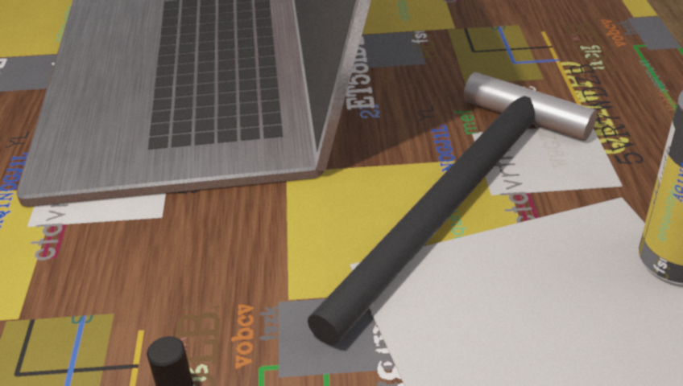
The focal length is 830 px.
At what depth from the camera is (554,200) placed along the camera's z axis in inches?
24.89

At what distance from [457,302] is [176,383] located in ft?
0.622

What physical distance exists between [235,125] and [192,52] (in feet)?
0.445

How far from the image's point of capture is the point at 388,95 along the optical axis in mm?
751

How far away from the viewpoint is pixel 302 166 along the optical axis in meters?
0.656

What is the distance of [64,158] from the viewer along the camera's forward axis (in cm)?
67.6

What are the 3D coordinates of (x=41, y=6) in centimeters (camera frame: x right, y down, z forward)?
(-32.9, -20.4, 91.1)

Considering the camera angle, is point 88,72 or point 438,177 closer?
point 438,177

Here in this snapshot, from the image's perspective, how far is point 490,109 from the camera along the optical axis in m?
0.722

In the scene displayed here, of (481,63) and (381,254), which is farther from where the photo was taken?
(481,63)

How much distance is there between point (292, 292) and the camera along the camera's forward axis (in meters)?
0.570

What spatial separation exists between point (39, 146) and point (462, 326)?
15.13 inches

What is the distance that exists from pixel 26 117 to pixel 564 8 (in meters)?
0.542

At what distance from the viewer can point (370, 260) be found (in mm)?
554

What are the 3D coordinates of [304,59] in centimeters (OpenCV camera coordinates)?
(-3.4, -12.3, 75.9)

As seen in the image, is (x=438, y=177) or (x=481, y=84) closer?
(x=438, y=177)

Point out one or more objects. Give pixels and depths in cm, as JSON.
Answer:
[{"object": "cylinder", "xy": [169, 363], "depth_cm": 48.2}, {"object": "laptop", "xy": [190, 96], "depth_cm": 73.8}, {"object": "hammer", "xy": [447, 195], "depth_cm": 60.5}]

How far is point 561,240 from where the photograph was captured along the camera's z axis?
597 mm
